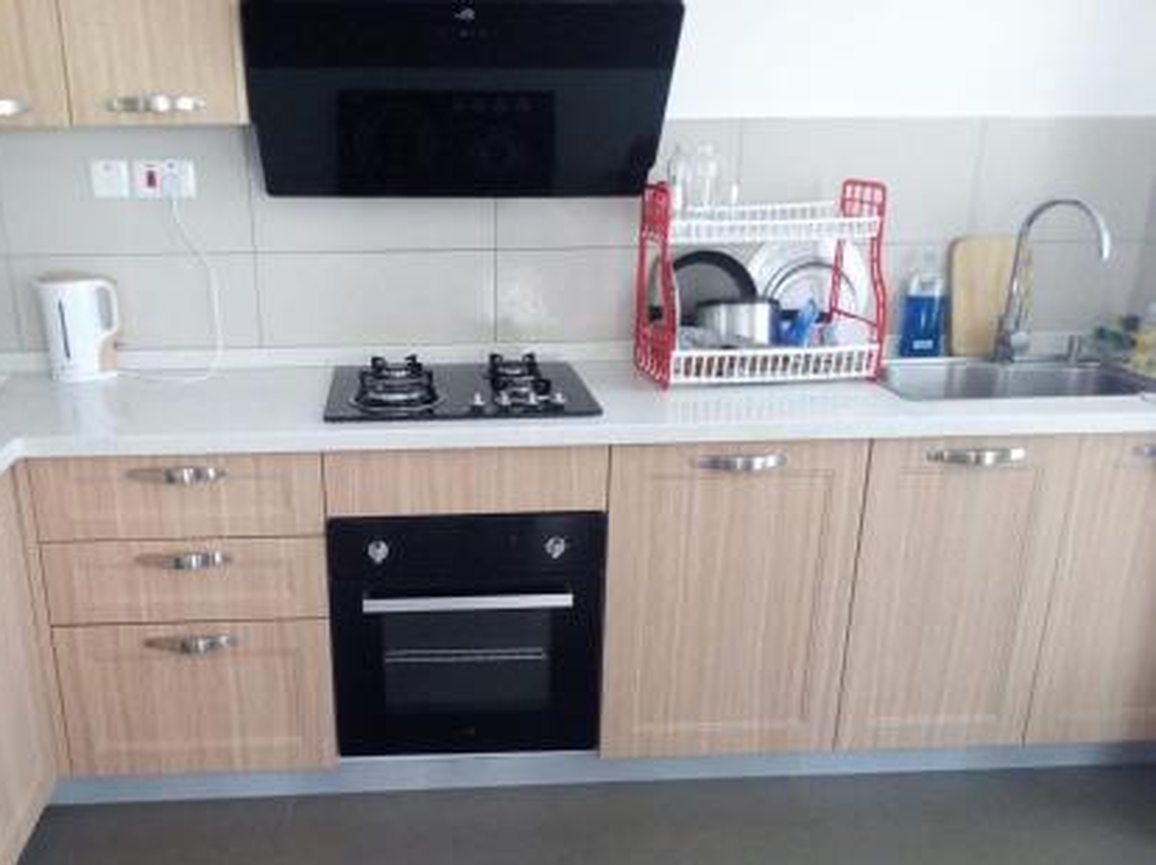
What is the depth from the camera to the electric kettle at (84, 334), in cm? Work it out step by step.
Opposite edges: (78, 274), (78, 381)
Real size across the view ≈ 22.9 cm
Size in the image = 381 - 274 = 107 px
Focal length ≈ 1070 px
Distance from the camera = focal length × real size / size in the image = 1070 × 22.9 / 107 = 229.0 cm
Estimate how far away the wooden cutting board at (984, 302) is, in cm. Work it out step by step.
Opposite edges: (979, 234), (979, 357)
Real size across the view ≈ 28.2 cm
Size in the image = 357 - 234 = 123 px
Distance from the camera = focal length × real size / size in the image = 1070 × 28.2 / 123 = 245.3 cm
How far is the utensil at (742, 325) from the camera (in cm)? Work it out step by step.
Opposite edges: (697, 322), (776, 322)
Real size across the view ≈ 17.0 cm
Size in the image = 776 - 697 = 79 px
Distance from the camera = focal length × real size / size in the image = 1070 × 17.0 / 79 = 230.3 cm
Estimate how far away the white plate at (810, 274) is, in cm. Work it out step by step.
Opposite edges: (747, 264), (871, 282)
Real size across the view ≈ 28.6 cm
Size in the image = √((871 - 747)² + (282 - 264)²) = 125 px
Distance from the camera = focal length × real size / size in the image = 1070 × 28.6 / 125 = 244.8 cm
